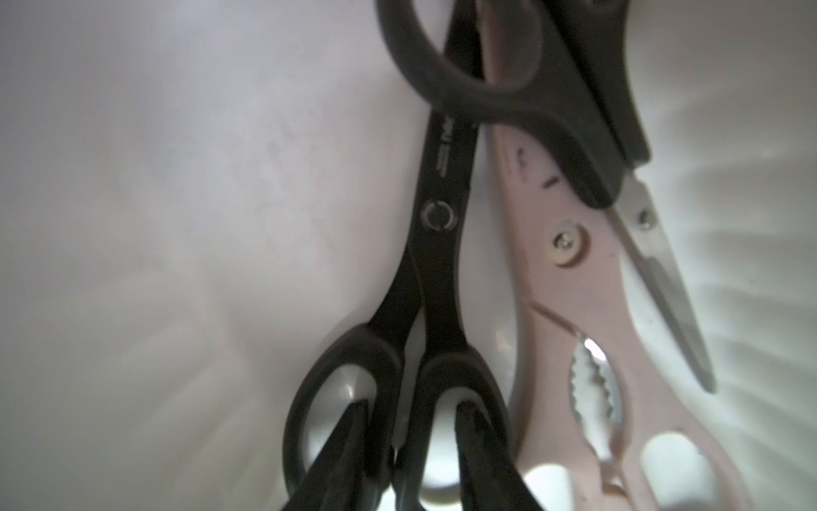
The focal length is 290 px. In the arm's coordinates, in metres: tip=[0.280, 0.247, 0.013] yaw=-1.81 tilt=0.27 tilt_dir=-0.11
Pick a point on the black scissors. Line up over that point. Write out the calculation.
Black scissors: at (370, 346)
Spot straight below the gripper: (408, 417)
Error right in the image ≈ -0.011 m
Error up in the image ≈ 0.028 m
Image right, in the arm's axes = (cos(yaw), sin(yaw)) = (cos(-1.81), sin(-1.81)) = (-0.237, -0.972)
Image up, in the arm's axes = (-sin(yaw), cos(yaw)) = (0.972, -0.237)
Move = error right · image right + error up · image up = -0.011 · (-0.237, -0.972) + 0.028 · (0.972, -0.237) = (0.030, 0.004) m
New position = tip + move = (0.280, 0.247) + (0.030, 0.004) = (0.310, 0.251) m
Distance to move = √(0.030² + 0.004²) = 0.030 m
Lined up before the move (within 0.02 m)? 0.030 ≥ 0.02, so no
